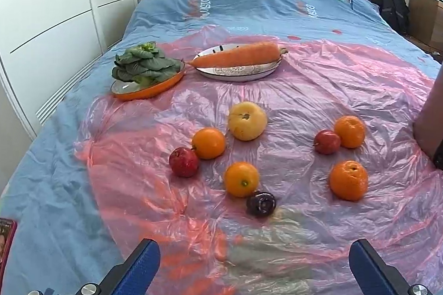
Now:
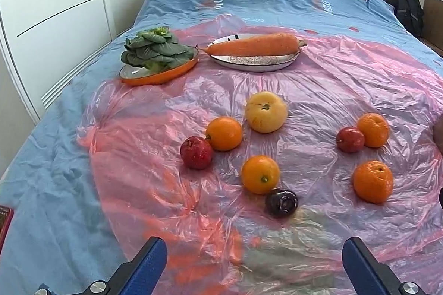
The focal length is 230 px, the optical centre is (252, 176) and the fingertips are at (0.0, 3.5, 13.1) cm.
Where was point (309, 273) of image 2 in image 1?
[287, 266]
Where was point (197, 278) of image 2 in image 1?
[186, 273]
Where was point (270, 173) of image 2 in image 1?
[249, 177]
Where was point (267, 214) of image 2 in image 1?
[249, 215]
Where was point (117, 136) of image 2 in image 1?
[112, 149]
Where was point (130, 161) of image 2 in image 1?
[125, 172]
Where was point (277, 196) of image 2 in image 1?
[256, 198]
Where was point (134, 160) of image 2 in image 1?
[128, 171]
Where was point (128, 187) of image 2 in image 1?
[123, 196]
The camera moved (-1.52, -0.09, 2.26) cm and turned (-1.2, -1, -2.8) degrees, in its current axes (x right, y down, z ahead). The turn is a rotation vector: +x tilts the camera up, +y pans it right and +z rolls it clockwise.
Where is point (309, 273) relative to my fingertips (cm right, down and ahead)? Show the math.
Match in image 1: (287, 266)
Lens distortion: too large to triangulate
Estimated depth ≈ 16.8 cm
Right of the camera ≈ 4.6 cm
Down from the camera ≈ 7.8 cm
Offset = (right, down, depth) - fingertips = (4.6, 7.8, 16.8) - (0.0, 3.5, 13.1) = (4.6, 4.3, 3.7) cm
If I closed now, would that point be between the fingertips? no
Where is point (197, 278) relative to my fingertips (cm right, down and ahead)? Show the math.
Match in image 1: (186, 273)
Lens distortion: large, but it mostly cancels out here
Corrected for the turn = (186, 273) rotated by (1.2, 1, 2.8) degrees = (186, 264)
Parallax in y = 264 - 278 = -14 px
Pixels from centre = 264 - 176 = 88 px
Depth = (focal length * move down - pixels from centre * move ahead) / parallax = (230 * (-0.09) - 88 * 2.26) / (-14) = (-20.7 - 198.88) / (-14) = -219.58 / (-14) = 15.7 cm
Right of the camera ≈ -4.2 cm
Down from the camera ≈ 7.7 cm
Offset = (right, down, depth) - fingertips = (-4.2, 7.7, 15.7) - (0.0, 3.5, 13.1) = (-4.2, 4.2, 2.6) cm
If I closed now, would that point be between the fingertips? no
